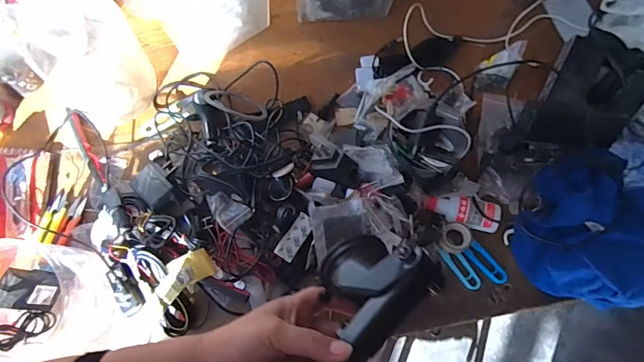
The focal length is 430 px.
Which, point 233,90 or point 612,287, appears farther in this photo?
point 233,90

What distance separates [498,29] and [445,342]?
2.931ft

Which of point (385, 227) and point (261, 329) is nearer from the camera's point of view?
point (261, 329)

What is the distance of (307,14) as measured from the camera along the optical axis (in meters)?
0.651

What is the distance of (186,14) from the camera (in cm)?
59.7

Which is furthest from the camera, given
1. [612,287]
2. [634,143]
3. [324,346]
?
[634,143]

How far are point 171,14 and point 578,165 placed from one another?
0.570 metres

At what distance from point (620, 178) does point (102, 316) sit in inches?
26.25

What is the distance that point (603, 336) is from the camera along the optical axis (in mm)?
1277

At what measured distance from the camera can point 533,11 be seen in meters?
0.697

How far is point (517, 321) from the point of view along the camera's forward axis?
1.275 meters

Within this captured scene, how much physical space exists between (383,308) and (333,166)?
0.241 metres

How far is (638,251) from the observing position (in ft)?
1.745

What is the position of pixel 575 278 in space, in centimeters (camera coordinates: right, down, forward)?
(30.3, 11.9, 54.4)

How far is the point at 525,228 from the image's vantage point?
586 mm

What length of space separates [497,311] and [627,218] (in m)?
0.185

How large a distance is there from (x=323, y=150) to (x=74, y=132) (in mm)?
351

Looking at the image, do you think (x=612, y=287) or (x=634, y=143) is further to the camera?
(x=634, y=143)

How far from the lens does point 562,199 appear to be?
56.7 cm

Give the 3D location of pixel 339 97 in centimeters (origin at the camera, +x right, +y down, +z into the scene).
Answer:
(2.1, -11.7, 62.7)

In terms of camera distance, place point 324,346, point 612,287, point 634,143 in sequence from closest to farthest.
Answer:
point 324,346 < point 612,287 < point 634,143

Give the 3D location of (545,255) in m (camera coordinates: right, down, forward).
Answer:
(0.280, 0.096, 0.569)

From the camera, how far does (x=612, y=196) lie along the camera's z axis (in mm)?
553
